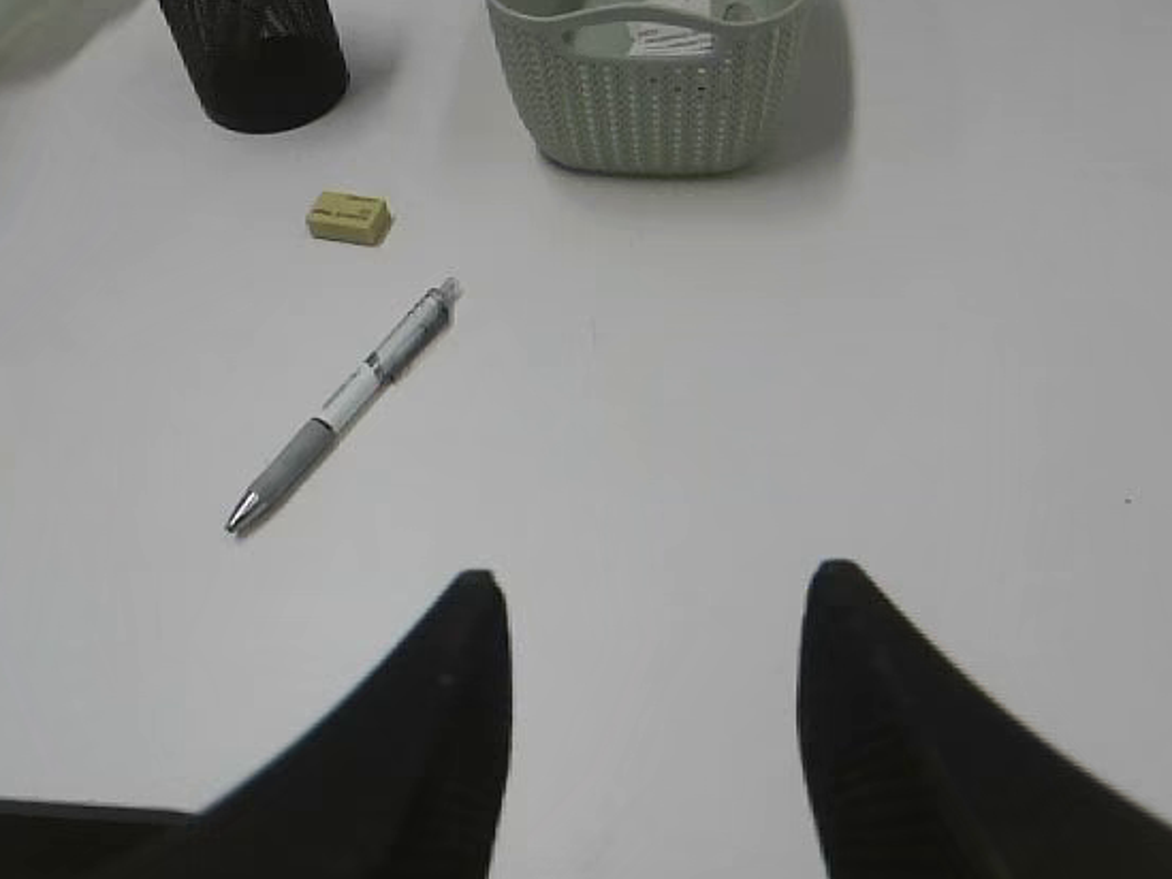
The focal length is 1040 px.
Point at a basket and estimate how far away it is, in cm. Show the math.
Location: (652, 86)
Endpoints: (502, 68), (799, 68)
Span in the image = 799 - 502 = 297 px
Physical span ≈ 13.6 cm
Depth = focal length * physical span / span in the image = 1040 * 13.6 / 297 = 47.6 cm
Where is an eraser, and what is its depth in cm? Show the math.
Location: (351, 218)
Endpoints: (309, 212), (391, 224)
Span in the image = sqrt((391 - 309)^2 + (224 - 212)^2) = 83 px
Physical span ≈ 3.8 cm
Depth = focal length * physical span / span in the image = 1040 * 3.8 / 83 = 47.6 cm
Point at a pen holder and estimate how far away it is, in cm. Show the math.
Location: (250, 43)
Endpoints: (180, 54), (330, 11)
Span in the image = sqrt((330 - 180)^2 + (54 - 11)^2) = 156 px
Physical span ≈ 7.5 cm
Depth = focal length * physical span / span in the image = 1040 * 7.5 / 156 = 50.0 cm
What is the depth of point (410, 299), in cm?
47.0
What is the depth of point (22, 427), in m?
0.43
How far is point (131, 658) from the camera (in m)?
0.37
